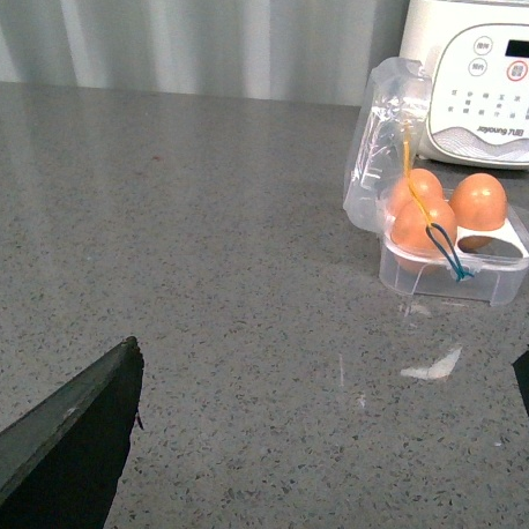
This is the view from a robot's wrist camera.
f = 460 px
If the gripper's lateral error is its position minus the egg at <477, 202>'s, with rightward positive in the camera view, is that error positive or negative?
Negative.

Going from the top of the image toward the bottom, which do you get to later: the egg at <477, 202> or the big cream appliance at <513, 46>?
The egg.

